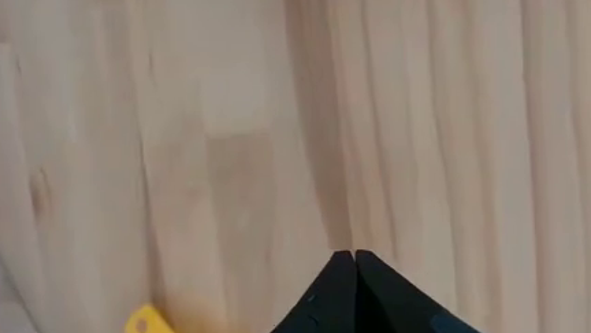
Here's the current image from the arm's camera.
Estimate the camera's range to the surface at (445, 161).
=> Around 27.9 centimeters.
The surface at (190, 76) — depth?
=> Estimated at 30.6 centimeters.
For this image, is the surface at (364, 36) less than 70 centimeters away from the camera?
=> Yes.
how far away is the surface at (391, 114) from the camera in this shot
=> Approximately 28.4 centimeters.
